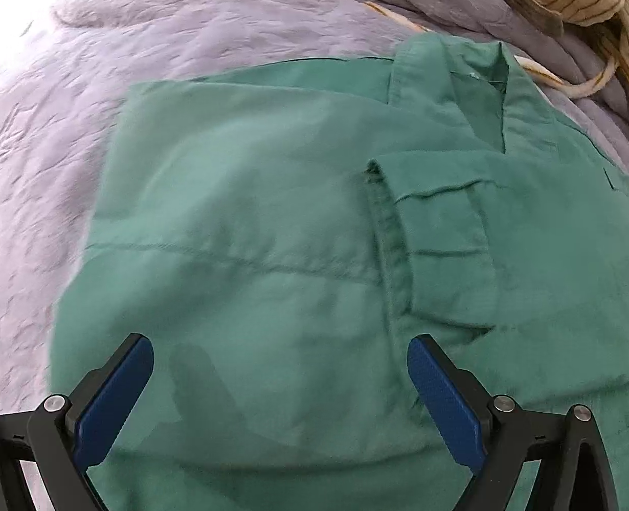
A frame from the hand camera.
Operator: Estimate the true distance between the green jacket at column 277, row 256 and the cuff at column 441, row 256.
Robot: roughly 3.3 in
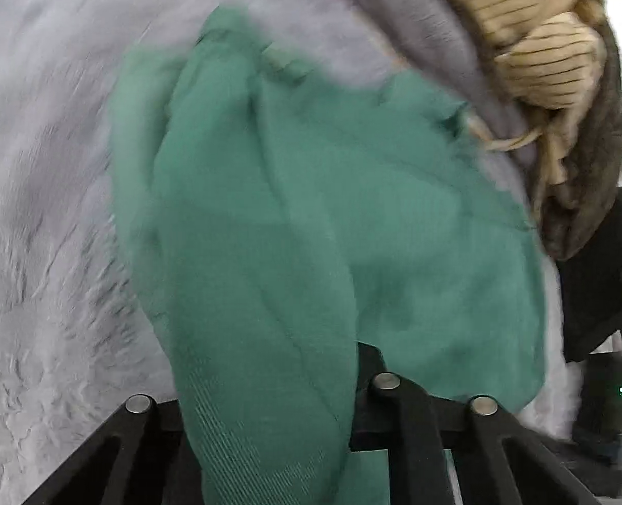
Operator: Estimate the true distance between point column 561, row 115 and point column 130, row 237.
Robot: roughly 22.5 in
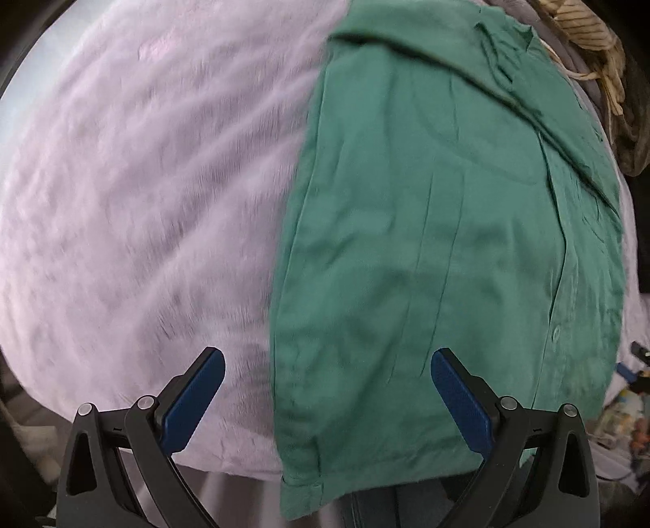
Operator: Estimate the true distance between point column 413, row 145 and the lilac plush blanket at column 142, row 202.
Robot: roughly 7.0 in
